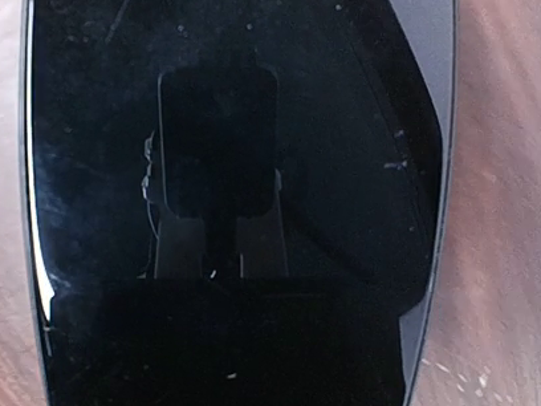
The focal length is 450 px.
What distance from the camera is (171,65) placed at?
64mm

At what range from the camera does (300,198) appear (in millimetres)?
70

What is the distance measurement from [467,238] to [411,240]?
0.171 feet

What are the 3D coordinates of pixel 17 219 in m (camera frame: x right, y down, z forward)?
(-0.070, 0.004, 0.112)

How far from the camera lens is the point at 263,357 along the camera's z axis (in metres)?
0.073

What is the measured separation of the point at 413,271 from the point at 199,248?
0.121ft

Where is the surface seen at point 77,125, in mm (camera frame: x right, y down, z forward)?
(-29, -12, 64)

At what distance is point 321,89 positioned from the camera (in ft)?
0.221

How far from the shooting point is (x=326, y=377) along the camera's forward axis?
7.6cm

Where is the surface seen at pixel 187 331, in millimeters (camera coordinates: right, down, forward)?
(-13, 21, 71)

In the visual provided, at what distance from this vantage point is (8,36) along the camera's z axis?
99 millimetres

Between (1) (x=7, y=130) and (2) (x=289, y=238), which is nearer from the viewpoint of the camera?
(2) (x=289, y=238)

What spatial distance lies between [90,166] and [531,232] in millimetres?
117

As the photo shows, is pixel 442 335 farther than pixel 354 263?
Yes

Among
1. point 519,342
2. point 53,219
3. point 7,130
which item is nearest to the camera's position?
point 53,219

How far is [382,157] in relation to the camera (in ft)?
0.233

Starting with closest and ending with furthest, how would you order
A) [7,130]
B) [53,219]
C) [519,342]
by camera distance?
[53,219], [7,130], [519,342]

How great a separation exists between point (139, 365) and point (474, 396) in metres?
0.115

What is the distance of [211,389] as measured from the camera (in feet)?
0.239

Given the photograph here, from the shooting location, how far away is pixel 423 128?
0.071 metres

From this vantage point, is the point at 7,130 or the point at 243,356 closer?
the point at 243,356
